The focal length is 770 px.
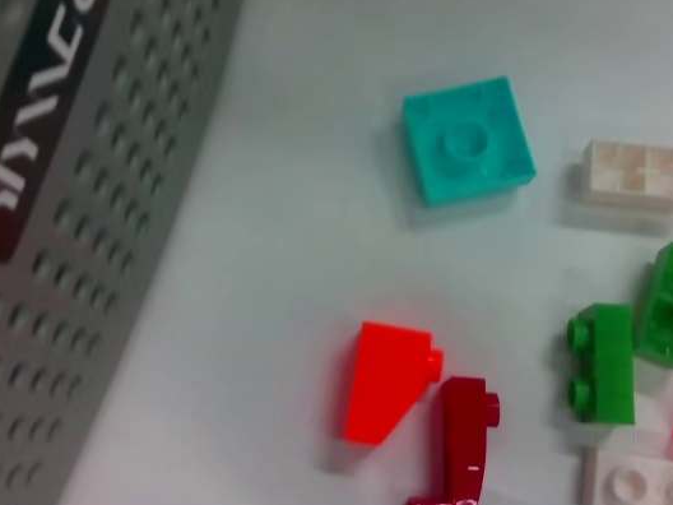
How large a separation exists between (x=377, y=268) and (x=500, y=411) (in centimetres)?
5.2

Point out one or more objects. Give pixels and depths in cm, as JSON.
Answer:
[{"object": "teal block", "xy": [468, 140], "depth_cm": 22.4}, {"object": "white block", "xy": [645, 171], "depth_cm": 21.8}]

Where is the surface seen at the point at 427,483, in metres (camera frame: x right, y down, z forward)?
(0.024, 0.062, 0.209)

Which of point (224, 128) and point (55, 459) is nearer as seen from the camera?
point (55, 459)

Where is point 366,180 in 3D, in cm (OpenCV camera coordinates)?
(0.9, -2.1, 22.9)

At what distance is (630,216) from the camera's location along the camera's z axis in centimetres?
22.6

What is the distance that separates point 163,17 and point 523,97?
0.379 feet

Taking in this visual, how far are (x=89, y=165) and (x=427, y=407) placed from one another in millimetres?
113

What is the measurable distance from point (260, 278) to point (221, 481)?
2.19 inches

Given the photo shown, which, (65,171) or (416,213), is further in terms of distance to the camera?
(416,213)

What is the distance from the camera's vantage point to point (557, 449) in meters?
0.211

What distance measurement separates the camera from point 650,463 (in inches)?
7.92

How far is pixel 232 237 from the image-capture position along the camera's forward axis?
0.224 m

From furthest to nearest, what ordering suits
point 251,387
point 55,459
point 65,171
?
1. point 251,387
2. point 55,459
3. point 65,171

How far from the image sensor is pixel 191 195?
0.227m

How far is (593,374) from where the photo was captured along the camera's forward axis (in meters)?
0.203

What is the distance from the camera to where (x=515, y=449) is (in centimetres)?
21.1

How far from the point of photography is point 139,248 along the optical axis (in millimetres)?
190
